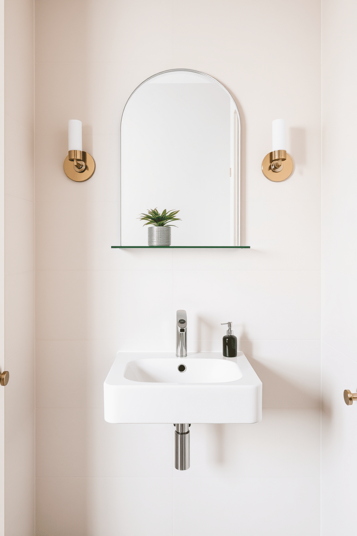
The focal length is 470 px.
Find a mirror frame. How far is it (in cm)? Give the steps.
Position in the image: (239, 133)
Opposite edges: (174, 68), (240, 245)
Apparent size = √((240 - 174)² + (245 - 68)²) = 189 px
Real size ≈ 76.6 cm
Depth = focal length · real size / apparent size = 470 · 76.6 / 189 = 190.5 cm
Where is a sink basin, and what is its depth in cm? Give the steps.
Position in the image: (182, 388)
Opposite edges: (104, 387), (261, 391)
Apparent size = √((261 - 104)² + (391 - 387)²) = 157 px
Real size ≈ 53.5 cm
Depth = focal length · real size / apparent size = 470 · 53.5 / 157 = 160.2 cm
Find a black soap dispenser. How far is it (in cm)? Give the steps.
Position in the image: (229, 342)
Opposite edges: (228, 322), (230, 357)
Apparent size = √((230 - 228)² + (357 - 322)²) = 35 px
Real size ≈ 13.7 cm
Depth = focal length · real size / apparent size = 470 · 13.7 / 35 = 184.0 cm
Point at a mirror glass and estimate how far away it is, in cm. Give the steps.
Position in the image: (182, 159)
Opposite edges: (175, 71), (185, 246)
Apparent size = √((185 - 175)² + (246 - 71)²) = 175 px
Real size ≈ 71.3 cm
Depth = focal length · real size / apparent size = 470 · 71.3 / 175 = 191.5 cm
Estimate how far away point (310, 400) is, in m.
1.941
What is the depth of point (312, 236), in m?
1.929
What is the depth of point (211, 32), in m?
1.905
